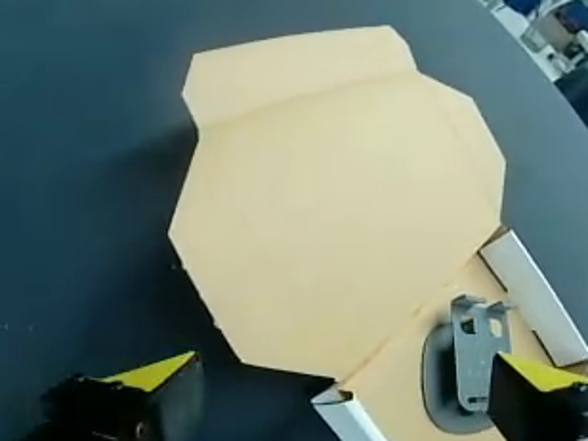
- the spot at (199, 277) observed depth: 16.8 centimeters
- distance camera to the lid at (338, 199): 21.4 centimeters
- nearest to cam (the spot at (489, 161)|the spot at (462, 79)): The spot at (489, 161)
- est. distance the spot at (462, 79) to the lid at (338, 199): 32.8 centimeters
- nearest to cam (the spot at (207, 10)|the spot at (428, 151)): The spot at (428, 151)
